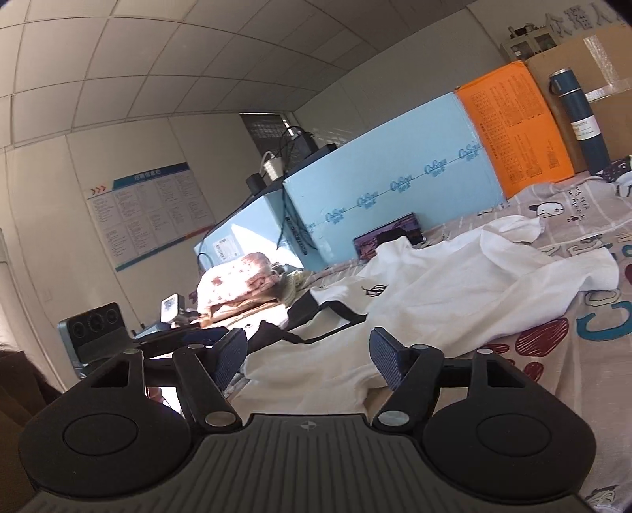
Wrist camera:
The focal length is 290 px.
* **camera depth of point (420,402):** 0.06 metres
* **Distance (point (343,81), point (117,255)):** 3.79 metres
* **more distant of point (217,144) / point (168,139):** point (217,144)
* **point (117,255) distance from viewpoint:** 2.01 metres
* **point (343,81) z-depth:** 3.79 metres
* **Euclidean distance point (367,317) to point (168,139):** 3.05 metres
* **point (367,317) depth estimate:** 0.36 metres
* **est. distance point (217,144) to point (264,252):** 2.80 metres
